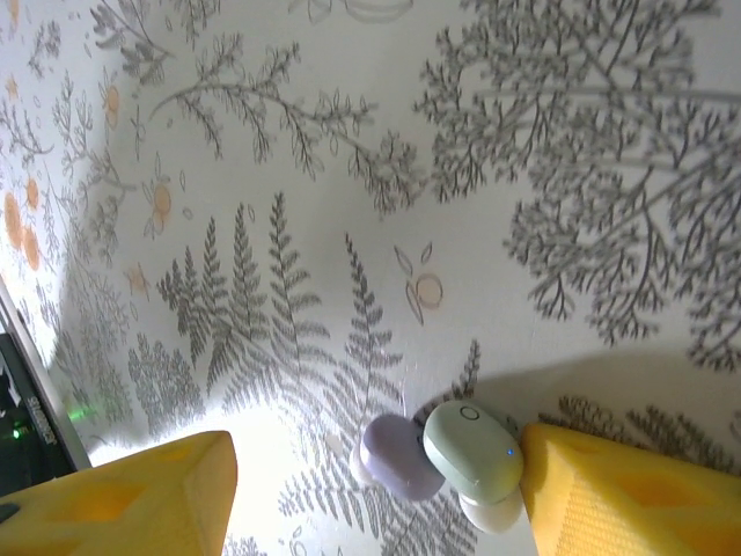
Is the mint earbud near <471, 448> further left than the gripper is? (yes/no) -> no
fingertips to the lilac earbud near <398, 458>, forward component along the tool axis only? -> approx. 0.006 m
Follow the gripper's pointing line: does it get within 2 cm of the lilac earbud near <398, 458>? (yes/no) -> yes
